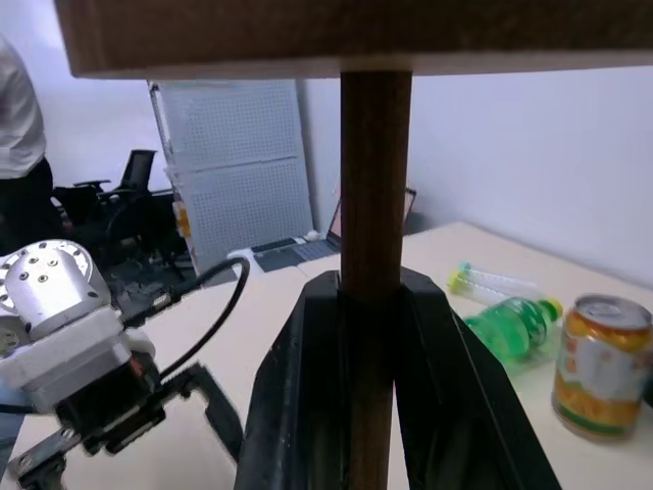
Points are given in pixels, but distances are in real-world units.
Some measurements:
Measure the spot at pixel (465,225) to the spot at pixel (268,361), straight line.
Approximately 0.84 meters.
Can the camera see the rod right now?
Yes
